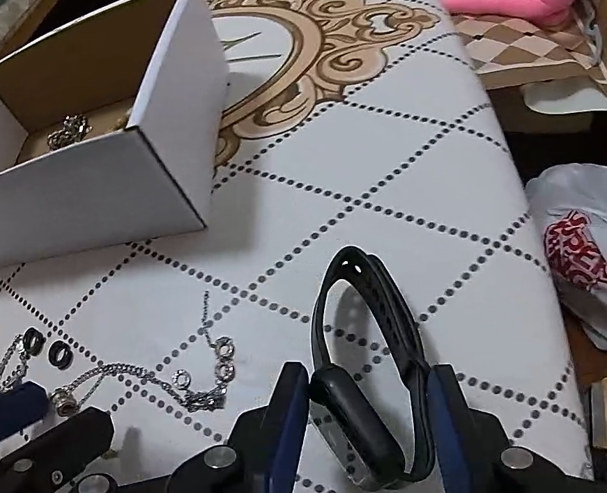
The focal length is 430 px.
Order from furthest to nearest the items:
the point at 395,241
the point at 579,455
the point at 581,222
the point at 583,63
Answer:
the point at 583,63
the point at 581,222
the point at 395,241
the point at 579,455

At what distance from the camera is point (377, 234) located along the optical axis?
179 millimetres

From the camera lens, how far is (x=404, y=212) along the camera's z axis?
0.596 ft

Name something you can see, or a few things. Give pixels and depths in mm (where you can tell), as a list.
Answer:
- table [371,184]: 192 mm
- scattered chains [148,375]
- box [78,184]: 161 mm

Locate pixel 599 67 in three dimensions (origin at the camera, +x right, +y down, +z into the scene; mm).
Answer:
(445, -289, 508)

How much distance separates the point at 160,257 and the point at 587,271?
0.450m

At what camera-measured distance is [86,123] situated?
0.259 metres

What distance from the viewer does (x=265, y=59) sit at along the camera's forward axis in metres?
0.255

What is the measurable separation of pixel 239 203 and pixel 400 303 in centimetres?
9.8

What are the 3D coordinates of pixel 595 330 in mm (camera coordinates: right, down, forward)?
(402, 115, 489)

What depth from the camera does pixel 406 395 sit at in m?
0.146

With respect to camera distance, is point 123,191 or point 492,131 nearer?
point 123,191

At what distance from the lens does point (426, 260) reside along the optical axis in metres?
0.169

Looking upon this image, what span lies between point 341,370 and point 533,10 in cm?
70.3

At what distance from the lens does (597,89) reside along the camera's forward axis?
0.487 m

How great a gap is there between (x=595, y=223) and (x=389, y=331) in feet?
1.455

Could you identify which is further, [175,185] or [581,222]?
[581,222]

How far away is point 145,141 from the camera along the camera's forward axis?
0.474 ft
